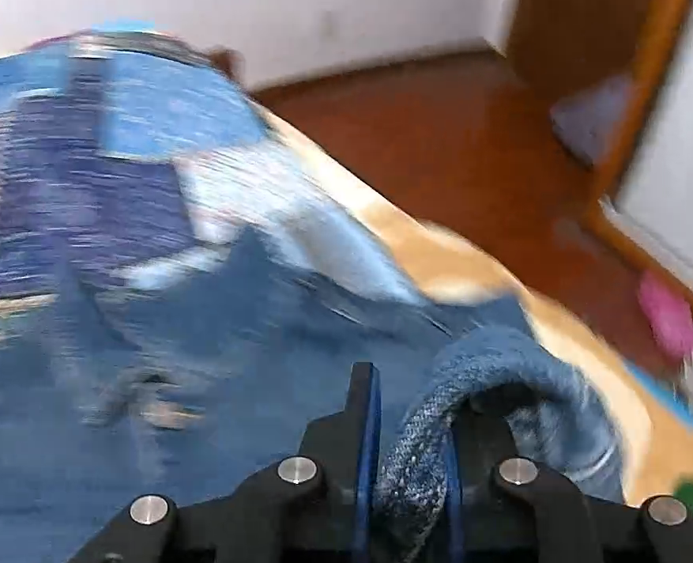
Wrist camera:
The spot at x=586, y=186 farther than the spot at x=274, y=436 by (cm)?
112.3
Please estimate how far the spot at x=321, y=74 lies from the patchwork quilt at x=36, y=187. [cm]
144.8
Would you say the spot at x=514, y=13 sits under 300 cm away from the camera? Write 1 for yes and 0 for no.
1
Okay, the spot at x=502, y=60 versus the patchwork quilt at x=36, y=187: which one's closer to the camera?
patchwork quilt at x=36, y=187
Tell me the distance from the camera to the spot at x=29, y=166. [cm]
37.4
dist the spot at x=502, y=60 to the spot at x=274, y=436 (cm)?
212.8
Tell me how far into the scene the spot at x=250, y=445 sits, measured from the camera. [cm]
25.0
